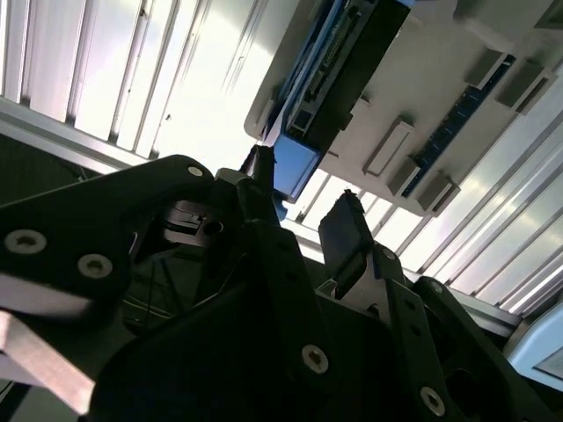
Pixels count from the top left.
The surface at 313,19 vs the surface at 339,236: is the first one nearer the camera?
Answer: nope
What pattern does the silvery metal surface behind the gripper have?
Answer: Straight parallel grooves
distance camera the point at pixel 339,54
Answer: 15 centimeters
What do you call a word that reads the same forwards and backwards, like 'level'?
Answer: It is called a palindrome.
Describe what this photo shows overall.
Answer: A black two-fingered gripper with visible screws fills much of the lower part of the view. Beyond it is a bright, grooved metal surface with a pale fixture on it, and a blue and black part sits near the fingertips. The areas beside the metal surface are dark.
